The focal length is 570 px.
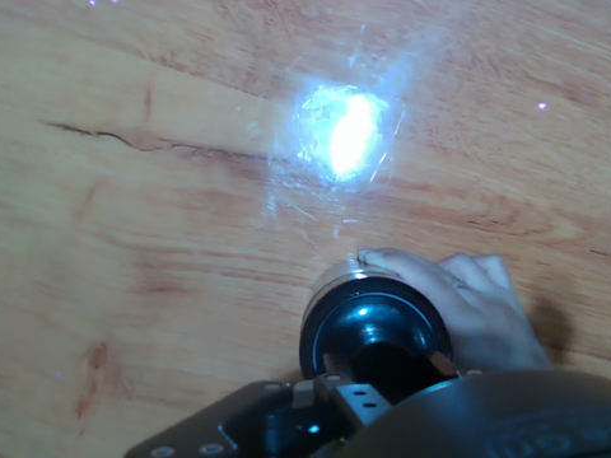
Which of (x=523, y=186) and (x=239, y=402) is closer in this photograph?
(x=239, y=402)

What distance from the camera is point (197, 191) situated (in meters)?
0.37

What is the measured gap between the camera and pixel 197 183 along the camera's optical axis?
0.37 m

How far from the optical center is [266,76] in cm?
36.4

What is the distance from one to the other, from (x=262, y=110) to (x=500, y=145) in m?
0.15

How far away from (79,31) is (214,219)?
0.15 meters

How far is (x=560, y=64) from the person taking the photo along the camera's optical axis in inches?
13.94

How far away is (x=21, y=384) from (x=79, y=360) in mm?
43

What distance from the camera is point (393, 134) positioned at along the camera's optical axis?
36.0 cm

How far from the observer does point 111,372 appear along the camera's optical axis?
0.37 meters

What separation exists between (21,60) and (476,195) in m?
0.30

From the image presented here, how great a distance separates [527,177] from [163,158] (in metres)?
0.23

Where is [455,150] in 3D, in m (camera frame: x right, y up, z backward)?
(0.092, 0.048, -0.358)

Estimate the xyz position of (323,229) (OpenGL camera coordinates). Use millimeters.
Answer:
(12, 0, -363)

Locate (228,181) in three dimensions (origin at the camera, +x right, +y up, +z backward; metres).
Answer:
(-0.049, 0.031, -0.366)

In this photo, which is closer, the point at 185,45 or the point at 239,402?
the point at 239,402

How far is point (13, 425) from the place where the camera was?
37.4 centimetres

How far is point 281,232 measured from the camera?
1.195 ft

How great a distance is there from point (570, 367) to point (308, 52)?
251 millimetres

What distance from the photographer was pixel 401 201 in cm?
36.0
